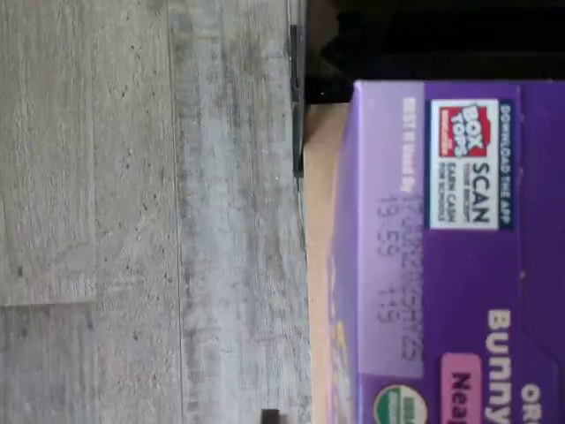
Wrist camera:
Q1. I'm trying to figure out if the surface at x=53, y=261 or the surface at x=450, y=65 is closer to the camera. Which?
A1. surface at x=450, y=65

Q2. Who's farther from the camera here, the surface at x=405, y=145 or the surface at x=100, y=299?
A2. surface at x=100, y=299

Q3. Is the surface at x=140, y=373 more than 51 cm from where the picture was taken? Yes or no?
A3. No.

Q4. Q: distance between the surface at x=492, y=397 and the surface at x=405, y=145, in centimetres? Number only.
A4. 4.9

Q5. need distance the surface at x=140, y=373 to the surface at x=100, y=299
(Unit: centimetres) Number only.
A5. 5.9

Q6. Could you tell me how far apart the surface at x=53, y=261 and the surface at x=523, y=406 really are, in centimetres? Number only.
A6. 34.6

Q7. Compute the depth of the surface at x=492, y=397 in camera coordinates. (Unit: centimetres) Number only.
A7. 9.8

